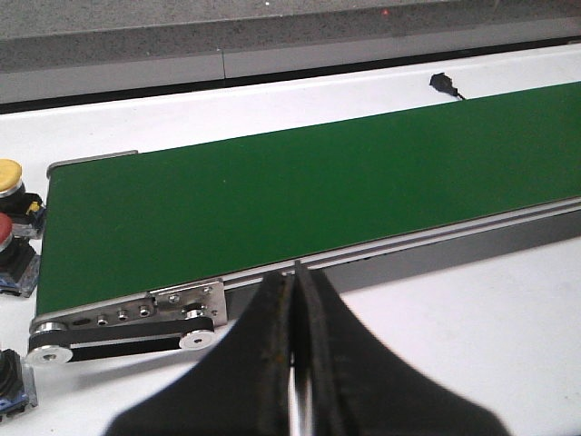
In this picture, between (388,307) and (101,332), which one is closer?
(101,332)

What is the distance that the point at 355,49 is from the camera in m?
0.61

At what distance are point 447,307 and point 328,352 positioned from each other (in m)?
0.35

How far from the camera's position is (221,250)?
34.5 centimetres

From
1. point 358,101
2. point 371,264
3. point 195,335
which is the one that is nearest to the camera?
point 195,335

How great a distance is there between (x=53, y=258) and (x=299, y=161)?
21.6 centimetres

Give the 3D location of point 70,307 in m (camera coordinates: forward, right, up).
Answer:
(0.308, -0.152, -0.075)

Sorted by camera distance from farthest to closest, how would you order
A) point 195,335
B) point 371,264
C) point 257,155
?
1. point 257,155
2. point 371,264
3. point 195,335

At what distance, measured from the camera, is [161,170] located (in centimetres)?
40.0

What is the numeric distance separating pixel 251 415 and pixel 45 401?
35.1cm

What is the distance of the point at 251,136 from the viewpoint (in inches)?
17.07

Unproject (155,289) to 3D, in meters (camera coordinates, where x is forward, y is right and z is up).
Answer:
(0.320, -0.097, -0.065)

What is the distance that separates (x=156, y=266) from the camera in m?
0.33

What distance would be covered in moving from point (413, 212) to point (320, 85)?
29.3 cm

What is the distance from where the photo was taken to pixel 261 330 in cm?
8.6

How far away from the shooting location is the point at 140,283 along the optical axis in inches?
12.72

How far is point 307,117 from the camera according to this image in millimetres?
563

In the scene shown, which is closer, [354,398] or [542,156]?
[354,398]

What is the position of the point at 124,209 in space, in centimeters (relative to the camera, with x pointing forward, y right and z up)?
(36.9, -13.8, -0.9)

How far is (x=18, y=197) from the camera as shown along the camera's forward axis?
1.314 feet

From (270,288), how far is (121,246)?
0.880 ft

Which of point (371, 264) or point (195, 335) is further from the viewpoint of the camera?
point (371, 264)

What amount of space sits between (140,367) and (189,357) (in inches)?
1.49
